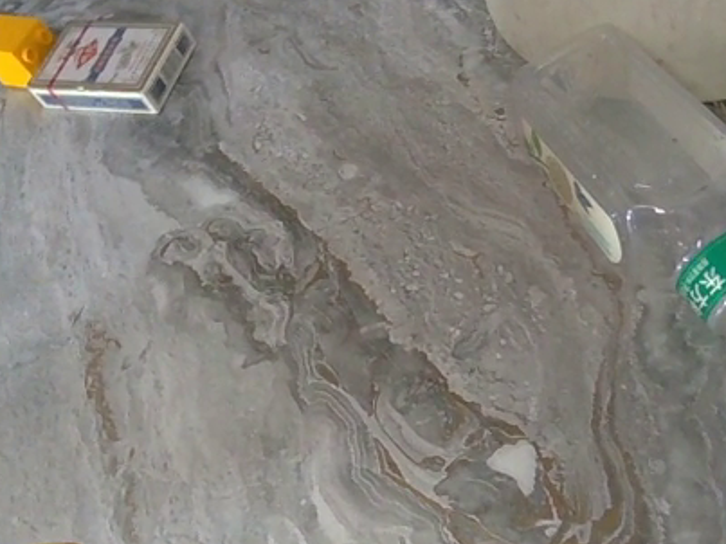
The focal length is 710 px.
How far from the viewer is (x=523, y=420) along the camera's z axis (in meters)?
0.279

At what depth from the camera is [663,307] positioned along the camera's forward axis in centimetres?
28.5

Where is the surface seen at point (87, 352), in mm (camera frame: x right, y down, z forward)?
(-137, 41, 364)

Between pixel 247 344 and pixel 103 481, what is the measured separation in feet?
0.286

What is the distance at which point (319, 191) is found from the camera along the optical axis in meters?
0.374

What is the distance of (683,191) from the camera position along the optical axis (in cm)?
24.9

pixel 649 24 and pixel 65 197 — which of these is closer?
pixel 649 24

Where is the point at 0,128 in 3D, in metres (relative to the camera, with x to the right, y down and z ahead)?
(-0.231, -0.091, 0.480)

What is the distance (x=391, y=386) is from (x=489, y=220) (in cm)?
9.3

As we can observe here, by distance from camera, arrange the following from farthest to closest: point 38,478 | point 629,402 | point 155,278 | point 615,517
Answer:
point 155,278, point 38,478, point 629,402, point 615,517

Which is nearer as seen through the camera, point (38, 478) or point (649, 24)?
point (649, 24)

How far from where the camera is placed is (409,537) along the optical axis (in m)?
0.268

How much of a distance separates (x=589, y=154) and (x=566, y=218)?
0.053 meters

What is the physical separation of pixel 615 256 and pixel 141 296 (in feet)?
0.773

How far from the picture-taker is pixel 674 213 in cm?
24.8

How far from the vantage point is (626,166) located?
26.2cm

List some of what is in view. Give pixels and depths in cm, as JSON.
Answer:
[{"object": "small yellow-and-white carton", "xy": [92, 60], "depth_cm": 45.8}]

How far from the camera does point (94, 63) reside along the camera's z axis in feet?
1.495
